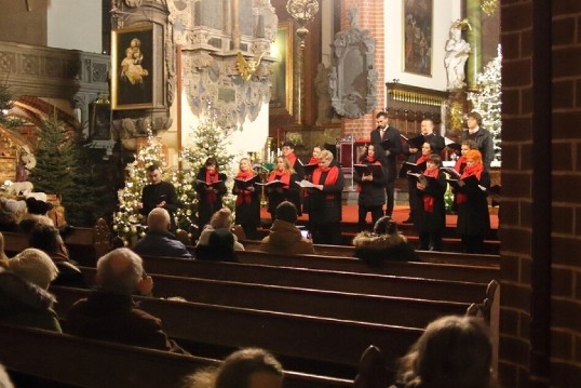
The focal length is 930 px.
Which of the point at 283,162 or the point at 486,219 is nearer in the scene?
the point at 486,219

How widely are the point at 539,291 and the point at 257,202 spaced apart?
29.2 ft

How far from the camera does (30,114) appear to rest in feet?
67.8

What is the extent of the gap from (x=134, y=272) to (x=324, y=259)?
3.43 m

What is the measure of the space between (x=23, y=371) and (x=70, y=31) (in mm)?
18974

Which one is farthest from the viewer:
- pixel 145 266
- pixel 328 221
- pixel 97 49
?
pixel 97 49

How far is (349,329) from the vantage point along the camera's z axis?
15.9 feet

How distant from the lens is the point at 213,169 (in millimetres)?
12658

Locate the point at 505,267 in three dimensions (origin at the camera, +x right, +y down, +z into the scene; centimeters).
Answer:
(91, 31, 395)

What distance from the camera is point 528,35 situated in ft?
12.4

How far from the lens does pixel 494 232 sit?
11.6m

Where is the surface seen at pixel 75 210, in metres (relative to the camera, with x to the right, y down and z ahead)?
(-3.95, 0.30, 16.93)

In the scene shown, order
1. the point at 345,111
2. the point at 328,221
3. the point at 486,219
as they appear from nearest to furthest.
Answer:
the point at 486,219 < the point at 328,221 < the point at 345,111

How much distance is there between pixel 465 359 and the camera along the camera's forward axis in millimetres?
2377

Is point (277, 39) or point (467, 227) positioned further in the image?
point (277, 39)

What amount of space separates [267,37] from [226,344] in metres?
11.2

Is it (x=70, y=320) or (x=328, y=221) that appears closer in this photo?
(x=70, y=320)

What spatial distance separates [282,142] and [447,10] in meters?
5.56

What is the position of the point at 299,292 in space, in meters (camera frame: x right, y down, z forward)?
(0.06, 0.63, 5.97)

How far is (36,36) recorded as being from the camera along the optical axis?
21941 millimetres

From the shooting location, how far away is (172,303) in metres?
5.53

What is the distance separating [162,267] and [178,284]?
39.1 inches

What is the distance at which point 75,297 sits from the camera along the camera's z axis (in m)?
5.96
